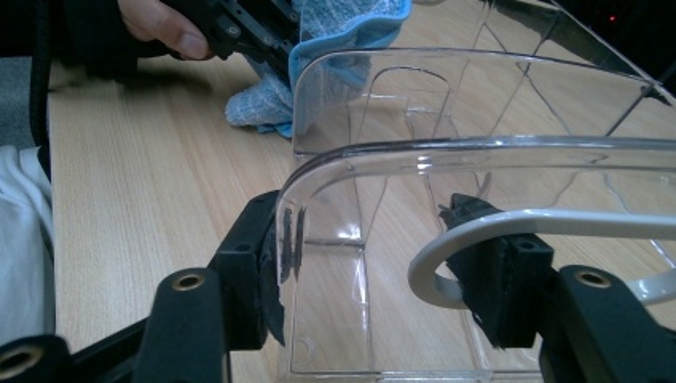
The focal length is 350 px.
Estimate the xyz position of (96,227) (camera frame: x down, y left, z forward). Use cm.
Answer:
(2.1, 14.3, 20.5)

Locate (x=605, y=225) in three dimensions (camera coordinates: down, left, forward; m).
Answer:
(0.008, -0.058, 0.075)

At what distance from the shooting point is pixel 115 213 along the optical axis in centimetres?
21.2

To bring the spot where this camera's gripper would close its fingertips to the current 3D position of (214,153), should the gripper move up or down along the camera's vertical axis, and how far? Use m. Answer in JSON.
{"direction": "up", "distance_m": 0.034}

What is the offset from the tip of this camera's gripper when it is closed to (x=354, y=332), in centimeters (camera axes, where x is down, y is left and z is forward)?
(6.8, 0.0, 6.9)

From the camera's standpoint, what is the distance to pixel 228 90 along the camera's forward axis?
31.6 cm

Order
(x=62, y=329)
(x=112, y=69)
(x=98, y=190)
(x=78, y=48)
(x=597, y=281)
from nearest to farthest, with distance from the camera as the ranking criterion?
(x=597, y=281), (x=62, y=329), (x=98, y=190), (x=78, y=48), (x=112, y=69)

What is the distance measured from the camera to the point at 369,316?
18.8cm

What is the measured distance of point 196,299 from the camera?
60 millimetres

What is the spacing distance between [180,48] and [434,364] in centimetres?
24.9

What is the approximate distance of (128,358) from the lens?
0.206ft

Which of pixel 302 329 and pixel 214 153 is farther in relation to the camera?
pixel 214 153

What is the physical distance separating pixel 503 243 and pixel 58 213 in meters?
0.244

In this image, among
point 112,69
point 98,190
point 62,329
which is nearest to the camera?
point 62,329

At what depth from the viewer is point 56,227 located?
0.201 meters

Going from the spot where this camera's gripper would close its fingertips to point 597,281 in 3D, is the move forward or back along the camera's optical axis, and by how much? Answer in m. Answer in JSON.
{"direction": "back", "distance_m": 0.047}

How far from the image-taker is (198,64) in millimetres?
339

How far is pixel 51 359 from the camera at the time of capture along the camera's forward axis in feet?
0.175

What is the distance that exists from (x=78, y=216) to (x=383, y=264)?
0.613 feet

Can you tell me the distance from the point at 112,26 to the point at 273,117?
12.7cm

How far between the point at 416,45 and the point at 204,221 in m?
0.343

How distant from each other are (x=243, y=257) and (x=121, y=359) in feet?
0.090

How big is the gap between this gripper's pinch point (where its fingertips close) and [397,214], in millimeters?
132

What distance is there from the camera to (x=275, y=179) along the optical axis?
0.247 m

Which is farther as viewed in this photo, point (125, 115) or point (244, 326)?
point (125, 115)

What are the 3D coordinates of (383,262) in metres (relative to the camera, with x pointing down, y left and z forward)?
(0.044, -0.028, 0.213)

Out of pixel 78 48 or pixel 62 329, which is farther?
pixel 78 48
